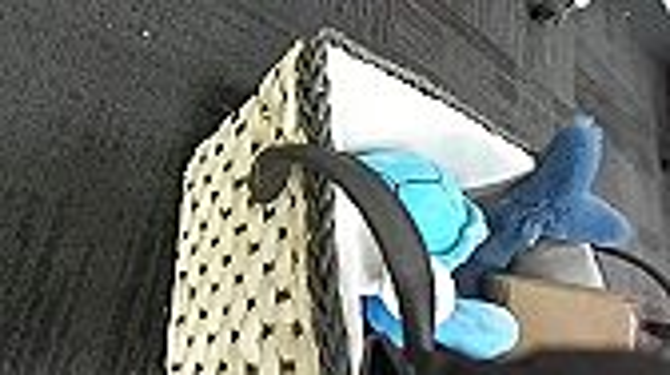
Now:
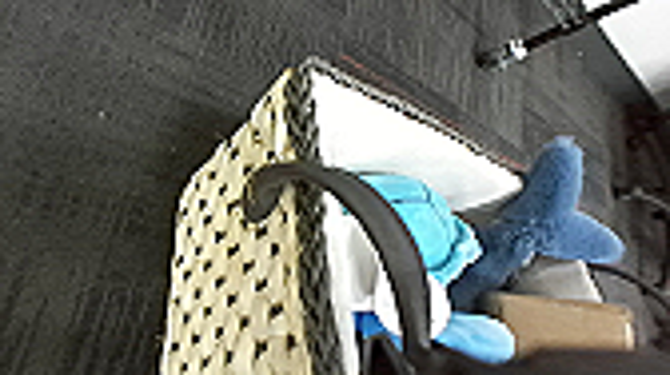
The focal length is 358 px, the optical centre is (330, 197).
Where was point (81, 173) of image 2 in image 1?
[126, 101]
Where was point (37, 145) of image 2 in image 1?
[75, 63]
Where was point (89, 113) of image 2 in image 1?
[133, 31]
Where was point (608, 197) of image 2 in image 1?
[656, 169]
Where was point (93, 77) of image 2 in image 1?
out of view
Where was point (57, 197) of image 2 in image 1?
[100, 128]
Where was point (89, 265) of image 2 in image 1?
[140, 211]
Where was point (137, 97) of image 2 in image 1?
[186, 17]
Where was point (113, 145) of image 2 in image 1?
[161, 71]
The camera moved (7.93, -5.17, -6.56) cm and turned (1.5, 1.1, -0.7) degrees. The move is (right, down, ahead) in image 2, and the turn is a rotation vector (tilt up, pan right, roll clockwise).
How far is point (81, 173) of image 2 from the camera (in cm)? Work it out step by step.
In image 1: (126, 101)
Lens distortion: small
Without the rotation = (126, 101) rotated by (-1.5, -1.1, 0.7) degrees = (119, 107)
Shift in y = 107 - 173 = -66 px
Pixels from centre = 107 - 197 = -90 px
Depth = (focal length × move down - pixels from centre × move ahead) / shift = (358 × (-5.17) - (-90) × (-6.56)) / (-66) = (-1850.86 - 590.4) / (-66) = -2441.26 / (-66) = 37.0 cm
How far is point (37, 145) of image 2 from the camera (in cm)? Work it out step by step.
In image 1: (75, 63)
Lens distortion: small
Without the rotation = (75, 63) rotated by (-1.5, -1.1, 0.7) degrees = (69, 69)
Shift in y = 69 - 145 = -76 px
Pixels from centre = 69 - 197 = -128 px
Depth = (focal length × move down - pixels from centre × move ahead) / shift = (358 × (-5.17) - (-128) × (-6.56)) / (-76) = (-1850.86 - 839.68) / (-76) = -2690.54 / (-76) = 35.4 cm
